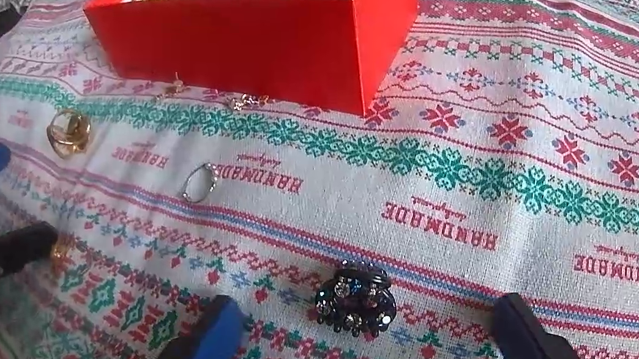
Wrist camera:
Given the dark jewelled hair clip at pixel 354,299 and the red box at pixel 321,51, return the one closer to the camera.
Pretty sure it's the dark jewelled hair clip.
